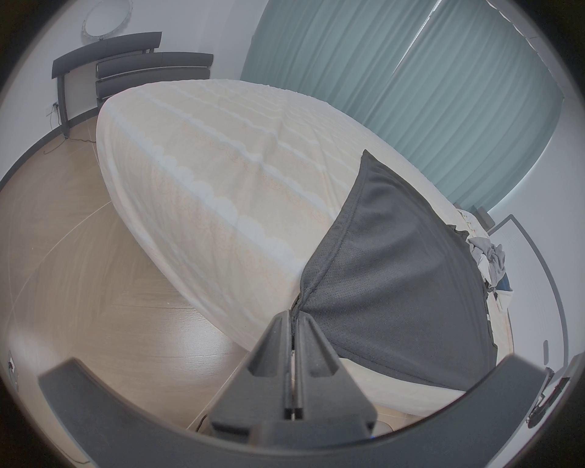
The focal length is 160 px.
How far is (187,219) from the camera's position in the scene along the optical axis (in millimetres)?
118

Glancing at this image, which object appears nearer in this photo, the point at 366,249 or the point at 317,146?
the point at 366,249

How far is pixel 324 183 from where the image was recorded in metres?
0.191

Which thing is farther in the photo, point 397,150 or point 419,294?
point 397,150

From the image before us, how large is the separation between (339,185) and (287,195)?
9.3 centimetres

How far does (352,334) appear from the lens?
0.105 m

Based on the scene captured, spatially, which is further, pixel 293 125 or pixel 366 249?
pixel 293 125

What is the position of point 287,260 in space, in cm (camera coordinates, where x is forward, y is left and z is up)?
(11.8, 0.3, -2.1)

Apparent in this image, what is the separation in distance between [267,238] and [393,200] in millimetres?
244

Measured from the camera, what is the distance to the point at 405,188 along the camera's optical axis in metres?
0.306

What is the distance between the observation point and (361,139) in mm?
508

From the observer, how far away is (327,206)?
0.166m

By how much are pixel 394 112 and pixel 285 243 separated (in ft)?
5.737

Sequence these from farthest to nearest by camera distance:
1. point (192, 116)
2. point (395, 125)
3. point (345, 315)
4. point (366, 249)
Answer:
1. point (395, 125)
2. point (192, 116)
3. point (366, 249)
4. point (345, 315)

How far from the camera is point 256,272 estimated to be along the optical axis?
0.112 metres

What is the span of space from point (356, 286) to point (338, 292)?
0.86 inches

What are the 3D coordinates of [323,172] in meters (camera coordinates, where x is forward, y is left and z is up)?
(0.208, -0.043, 0.085)

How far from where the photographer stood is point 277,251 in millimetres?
119

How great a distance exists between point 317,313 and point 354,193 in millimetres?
168

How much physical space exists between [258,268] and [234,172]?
0.311 feet

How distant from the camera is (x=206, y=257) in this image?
0.405ft

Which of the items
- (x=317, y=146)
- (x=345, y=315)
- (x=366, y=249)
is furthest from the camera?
(x=317, y=146)

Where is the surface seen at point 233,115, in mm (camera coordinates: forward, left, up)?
(218, 97, 199)
